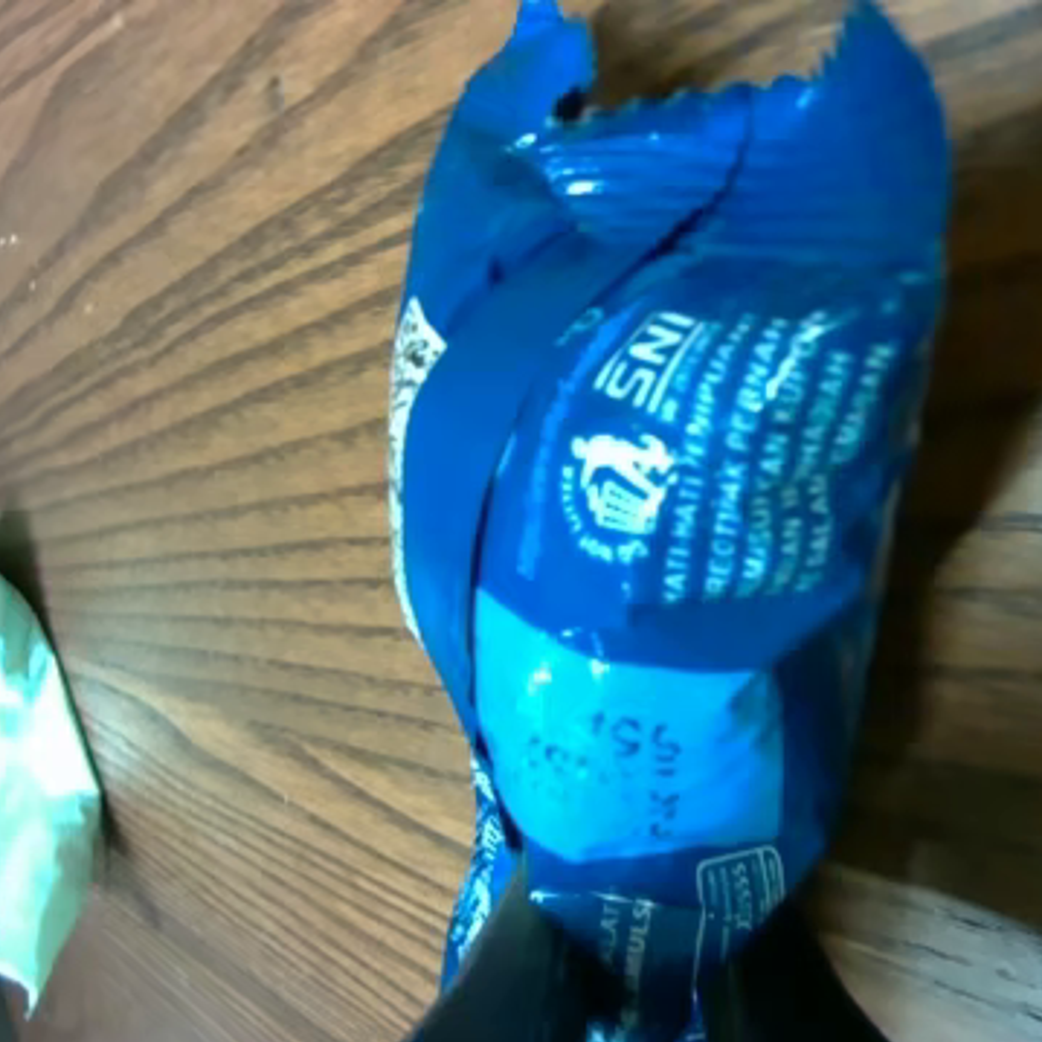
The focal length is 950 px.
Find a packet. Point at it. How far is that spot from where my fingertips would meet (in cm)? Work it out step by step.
Where the fingertips would meet: pixel (645, 864), depth ≈ 9.5 cm
Packet: pixel (666, 332), depth ≈ 5.6 cm
Ahead = object depth - fingertip depth = 5.6 - 9.5 = -3.9 cm
Right of the fingertips ≈ 0.1 cm
Down from the fingertips ≈ -4.6 cm
Total distance = √(ahead² + right² + down²) = √((-3.9)² + 0.1² + (-4.6)²) = 6.0 cm
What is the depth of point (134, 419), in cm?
17.6
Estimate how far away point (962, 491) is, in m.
0.08
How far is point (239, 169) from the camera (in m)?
0.13
